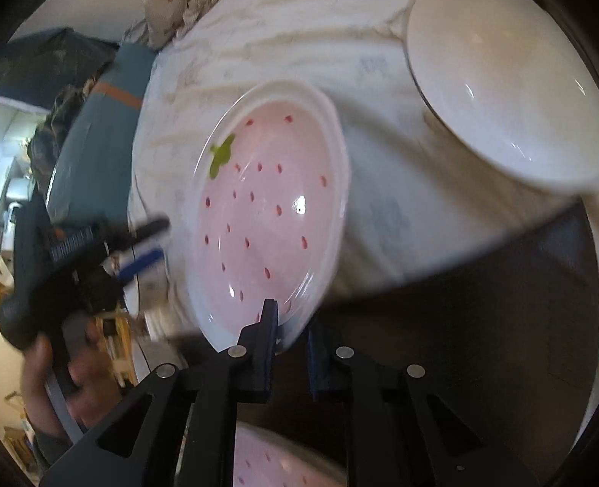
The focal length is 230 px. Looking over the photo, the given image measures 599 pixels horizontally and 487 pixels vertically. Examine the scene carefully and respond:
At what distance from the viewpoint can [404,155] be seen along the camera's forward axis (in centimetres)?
11.1

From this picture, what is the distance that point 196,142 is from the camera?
244 mm

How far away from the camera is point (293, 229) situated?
0.130 m

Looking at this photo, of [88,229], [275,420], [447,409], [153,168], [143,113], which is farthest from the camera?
[143,113]

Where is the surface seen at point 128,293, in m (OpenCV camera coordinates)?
(-0.254, 0.074, 0.275)

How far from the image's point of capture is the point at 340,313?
131 mm

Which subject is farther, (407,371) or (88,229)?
(88,229)

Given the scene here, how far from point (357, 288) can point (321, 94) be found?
0.111m

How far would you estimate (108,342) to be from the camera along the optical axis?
1377 millimetres

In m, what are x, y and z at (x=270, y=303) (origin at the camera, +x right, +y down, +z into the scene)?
(-0.014, 0.029, 0.111)

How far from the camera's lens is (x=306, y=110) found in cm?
12.2

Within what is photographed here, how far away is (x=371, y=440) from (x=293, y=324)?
74 millimetres

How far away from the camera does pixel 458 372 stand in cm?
8.5

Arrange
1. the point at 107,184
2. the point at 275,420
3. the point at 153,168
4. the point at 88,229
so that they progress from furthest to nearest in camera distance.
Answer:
the point at 107,184, the point at 153,168, the point at 275,420, the point at 88,229

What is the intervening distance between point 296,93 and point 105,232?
150 mm

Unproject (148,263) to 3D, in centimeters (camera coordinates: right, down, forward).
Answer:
(-15.1, 2.0, 19.8)

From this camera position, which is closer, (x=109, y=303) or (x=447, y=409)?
(x=447, y=409)

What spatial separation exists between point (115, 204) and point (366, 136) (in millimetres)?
485

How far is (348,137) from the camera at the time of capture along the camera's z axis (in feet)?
0.432

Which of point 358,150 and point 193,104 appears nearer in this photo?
point 358,150

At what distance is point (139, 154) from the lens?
1.202ft

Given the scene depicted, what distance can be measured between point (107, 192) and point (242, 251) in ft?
1.405
